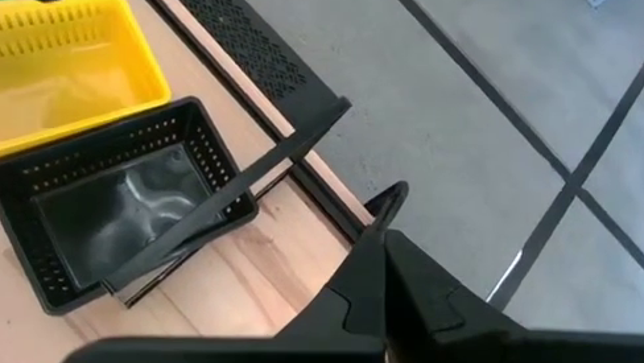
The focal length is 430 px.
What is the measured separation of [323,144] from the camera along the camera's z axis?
4.922 ft

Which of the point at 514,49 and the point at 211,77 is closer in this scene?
the point at 211,77

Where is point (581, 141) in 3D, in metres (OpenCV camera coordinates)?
(1.249, -0.191, 1.990)

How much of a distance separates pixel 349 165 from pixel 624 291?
4.344 ft

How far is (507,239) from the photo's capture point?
1635mm

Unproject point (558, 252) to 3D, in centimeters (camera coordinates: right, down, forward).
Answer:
(97.1, 29.2, 170.3)

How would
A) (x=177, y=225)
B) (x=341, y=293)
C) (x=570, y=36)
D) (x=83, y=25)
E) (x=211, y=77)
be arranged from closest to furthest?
1. (x=341, y=293)
2. (x=177, y=225)
3. (x=83, y=25)
4. (x=211, y=77)
5. (x=570, y=36)

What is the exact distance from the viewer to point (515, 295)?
1.56 metres

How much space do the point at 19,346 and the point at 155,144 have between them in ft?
0.64

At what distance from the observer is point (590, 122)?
6.777ft

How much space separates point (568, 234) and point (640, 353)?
200.7cm

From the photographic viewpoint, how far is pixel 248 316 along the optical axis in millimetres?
417

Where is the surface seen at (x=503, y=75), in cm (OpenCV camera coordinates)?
(85.4, -49.7, 196.1)

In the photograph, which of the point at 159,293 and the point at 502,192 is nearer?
the point at 159,293

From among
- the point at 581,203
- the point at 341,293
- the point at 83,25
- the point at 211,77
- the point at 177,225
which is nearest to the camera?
the point at 341,293

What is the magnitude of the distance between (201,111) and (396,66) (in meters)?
1.51

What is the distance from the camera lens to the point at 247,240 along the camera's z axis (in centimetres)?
44.1

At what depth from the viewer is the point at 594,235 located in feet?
5.92

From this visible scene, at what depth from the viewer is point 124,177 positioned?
365 mm

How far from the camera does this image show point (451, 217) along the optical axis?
5.200 ft

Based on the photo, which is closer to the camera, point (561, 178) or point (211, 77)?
point (211, 77)

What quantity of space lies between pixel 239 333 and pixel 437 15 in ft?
6.19

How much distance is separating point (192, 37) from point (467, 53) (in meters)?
1.72
